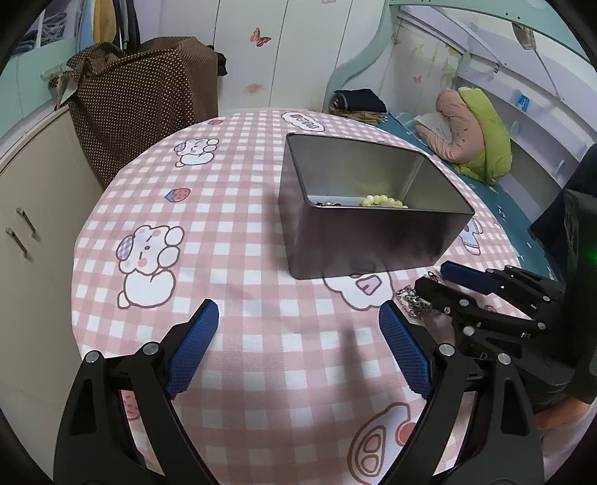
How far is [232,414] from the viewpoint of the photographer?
95 millimetres

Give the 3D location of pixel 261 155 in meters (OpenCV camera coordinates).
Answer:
(-0.047, -0.106, 0.272)

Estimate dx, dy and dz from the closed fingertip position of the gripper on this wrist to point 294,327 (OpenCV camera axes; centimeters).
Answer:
(-0.3, 2.1, 0.9)

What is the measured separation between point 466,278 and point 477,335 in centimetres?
8.6

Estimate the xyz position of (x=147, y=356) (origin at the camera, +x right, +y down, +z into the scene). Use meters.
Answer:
(-0.055, 0.042, 0.061)

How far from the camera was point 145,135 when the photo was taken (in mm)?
581

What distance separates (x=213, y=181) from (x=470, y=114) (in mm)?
1533

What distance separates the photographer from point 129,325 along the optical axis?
0.116 metres

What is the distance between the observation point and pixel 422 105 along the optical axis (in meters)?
1.472

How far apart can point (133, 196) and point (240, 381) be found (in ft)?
0.684

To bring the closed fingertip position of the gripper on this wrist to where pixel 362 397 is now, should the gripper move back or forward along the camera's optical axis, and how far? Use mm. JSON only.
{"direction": "back", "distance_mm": 20}

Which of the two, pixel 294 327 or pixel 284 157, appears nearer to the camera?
pixel 294 327

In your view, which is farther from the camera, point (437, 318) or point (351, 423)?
point (437, 318)

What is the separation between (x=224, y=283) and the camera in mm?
152

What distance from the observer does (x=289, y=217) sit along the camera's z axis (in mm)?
162

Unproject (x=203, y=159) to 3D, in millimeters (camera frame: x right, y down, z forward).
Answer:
(-117, -100, 253)

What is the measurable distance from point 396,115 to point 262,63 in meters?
1.063

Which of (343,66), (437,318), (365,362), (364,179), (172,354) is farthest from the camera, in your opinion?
(343,66)

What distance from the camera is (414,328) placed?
0.274 ft

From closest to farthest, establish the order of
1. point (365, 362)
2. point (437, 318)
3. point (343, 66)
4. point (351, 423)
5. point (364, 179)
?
point (351, 423), point (365, 362), point (437, 318), point (364, 179), point (343, 66)

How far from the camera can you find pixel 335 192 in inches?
8.91

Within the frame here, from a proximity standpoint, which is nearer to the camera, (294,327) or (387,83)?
(294,327)

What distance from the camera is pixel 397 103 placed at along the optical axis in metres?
1.451

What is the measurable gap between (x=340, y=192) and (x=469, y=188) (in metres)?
0.295

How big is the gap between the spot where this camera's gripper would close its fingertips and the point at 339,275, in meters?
0.050

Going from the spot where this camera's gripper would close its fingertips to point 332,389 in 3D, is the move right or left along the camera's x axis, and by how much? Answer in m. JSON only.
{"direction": "right", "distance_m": 0.020}

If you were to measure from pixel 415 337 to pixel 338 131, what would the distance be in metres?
0.374
